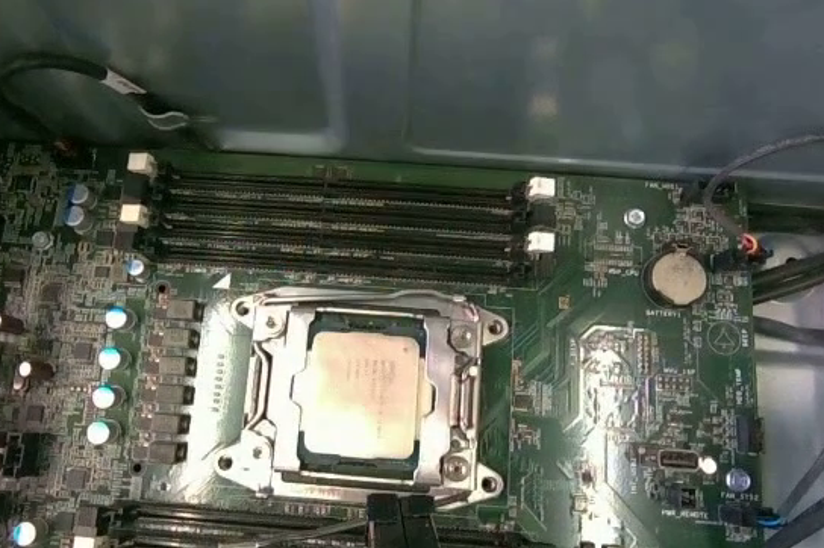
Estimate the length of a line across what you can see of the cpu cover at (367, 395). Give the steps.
Physical size ≈ 8.1 cm
Edge pixels: (248, 391), (478, 400)
Size in pixels = sqrt((478 - 248)^2 + (400 - 391)^2) = 230 px
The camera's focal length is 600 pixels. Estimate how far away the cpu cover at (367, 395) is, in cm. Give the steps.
Depth = focal length * physical size / size in pixels = 600 * 8.1 / 230 = 21.1 cm
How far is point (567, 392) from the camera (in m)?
0.218
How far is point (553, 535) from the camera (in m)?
0.208
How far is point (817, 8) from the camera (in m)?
0.138
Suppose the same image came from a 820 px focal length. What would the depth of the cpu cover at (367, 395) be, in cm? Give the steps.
Depth = focal length * physical size / size in pixels = 820 * 8.1 / 230 = 28.9 cm
